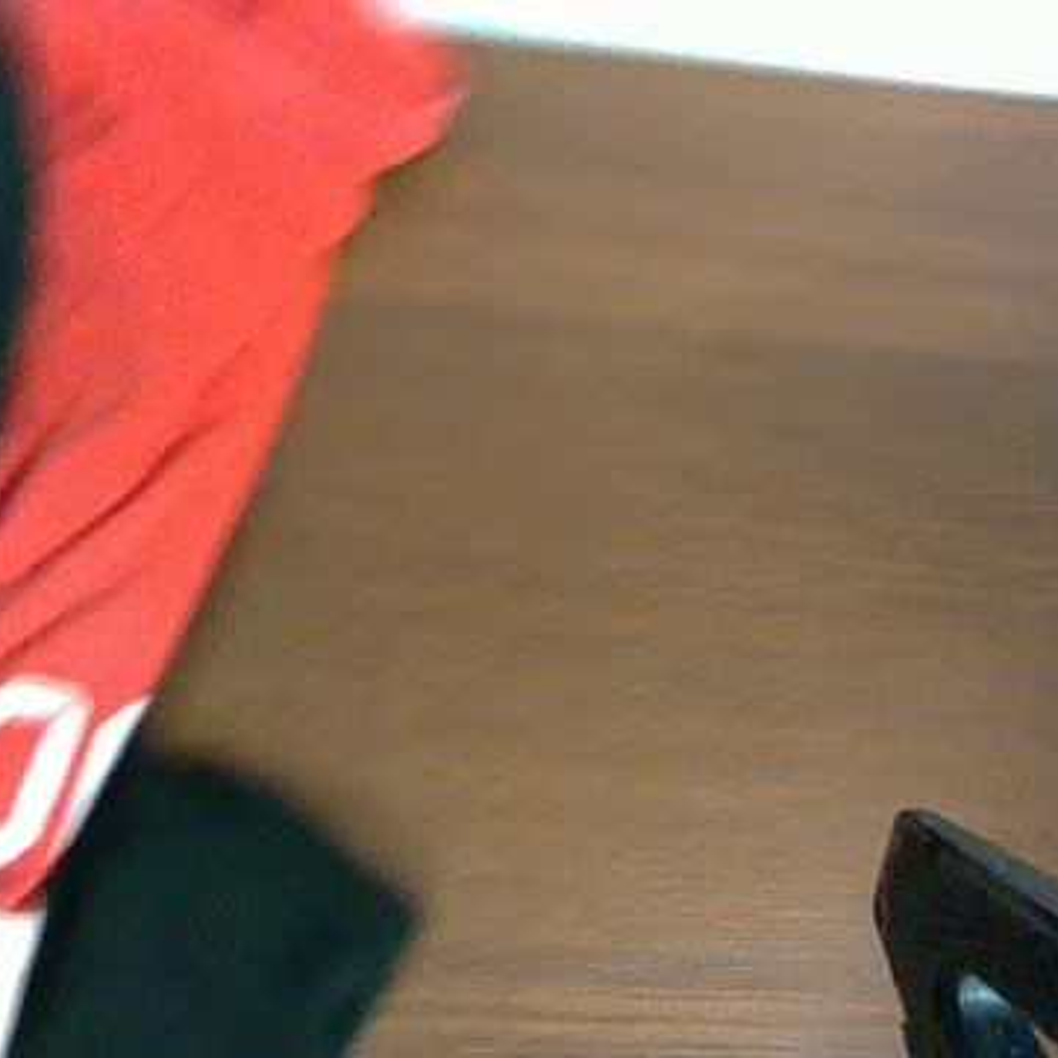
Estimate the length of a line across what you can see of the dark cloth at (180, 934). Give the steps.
True span ≈ 9.8 cm
Edge pixels: (51, 890), (371, 1001)
Apparent span = √((371 - 51)² + (1001 - 890)²) = 339 px
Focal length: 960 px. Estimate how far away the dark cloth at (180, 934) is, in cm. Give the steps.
Depth = focal length × true span / apparent span = 960 × 9.8 / 339 = 27.8 cm
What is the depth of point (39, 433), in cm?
31.8
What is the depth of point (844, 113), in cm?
42.4
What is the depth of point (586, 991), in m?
0.289
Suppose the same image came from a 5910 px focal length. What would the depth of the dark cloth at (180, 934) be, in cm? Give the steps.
Depth = focal length × true span / apparent span = 5910 × 9.8 / 339 = 170.8 cm
